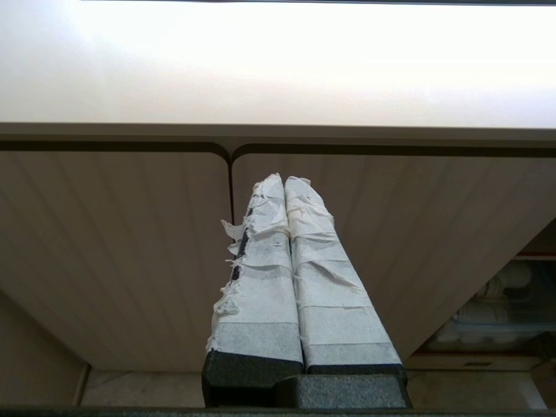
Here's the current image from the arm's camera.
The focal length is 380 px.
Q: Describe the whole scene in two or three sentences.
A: Two dark gripper fingers wrapped in frayed white tape reach up from the bottom of the frame. Behind them are two pale panels with vertical grooves and rounded top corners, under a bright white ledge or counter. A darker area on the right has shelves with some light-coloured items, and a bit of tiled floor shows at the bottom.
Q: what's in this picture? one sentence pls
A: A gripper with two tape-wrapped fingers points at pale grooved panels below a bright white surface.
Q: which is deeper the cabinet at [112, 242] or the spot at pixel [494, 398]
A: The spot at pixel [494, 398].
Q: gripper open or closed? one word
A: Closed
